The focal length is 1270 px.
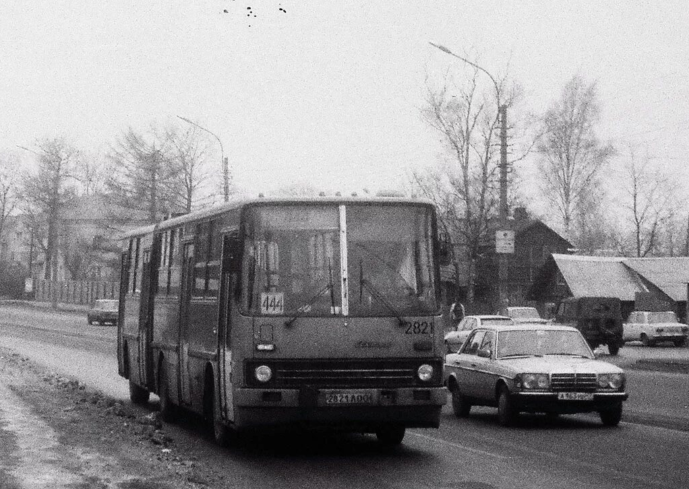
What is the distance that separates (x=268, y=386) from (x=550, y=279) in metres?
62.1

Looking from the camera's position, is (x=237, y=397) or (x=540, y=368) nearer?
(x=237, y=397)

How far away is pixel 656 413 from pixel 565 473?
27.2 ft

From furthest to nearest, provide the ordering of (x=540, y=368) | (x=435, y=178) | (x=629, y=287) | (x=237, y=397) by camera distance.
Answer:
(x=629, y=287), (x=435, y=178), (x=540, y=368), (x=237, y=397)

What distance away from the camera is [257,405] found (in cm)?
1270

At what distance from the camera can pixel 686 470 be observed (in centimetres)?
1176

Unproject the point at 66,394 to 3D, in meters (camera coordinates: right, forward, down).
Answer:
(-4.65, 21.31, 2.51)

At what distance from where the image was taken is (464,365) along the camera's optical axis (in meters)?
19.1

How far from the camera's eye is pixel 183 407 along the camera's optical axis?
16160mm

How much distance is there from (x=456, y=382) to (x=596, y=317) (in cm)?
2737

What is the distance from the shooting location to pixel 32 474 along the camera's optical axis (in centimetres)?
1062

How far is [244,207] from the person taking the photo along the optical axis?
43.6 feet

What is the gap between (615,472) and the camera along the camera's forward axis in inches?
463

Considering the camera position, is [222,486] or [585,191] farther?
[585,191]

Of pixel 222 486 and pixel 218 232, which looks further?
pixel 218 232

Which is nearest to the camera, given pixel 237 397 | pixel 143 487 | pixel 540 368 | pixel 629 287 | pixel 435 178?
pixel 143 487

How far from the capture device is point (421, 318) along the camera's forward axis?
1307cm

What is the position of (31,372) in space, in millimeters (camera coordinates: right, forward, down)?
(-6715, 27325, 2754)

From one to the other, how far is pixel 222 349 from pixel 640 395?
12.3 metres

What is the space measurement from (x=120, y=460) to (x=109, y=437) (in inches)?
90.8

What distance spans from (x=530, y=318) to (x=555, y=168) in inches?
1092

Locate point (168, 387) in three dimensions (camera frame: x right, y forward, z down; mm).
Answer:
(-2371, 17194, 1934)

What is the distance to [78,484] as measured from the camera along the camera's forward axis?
398 inches
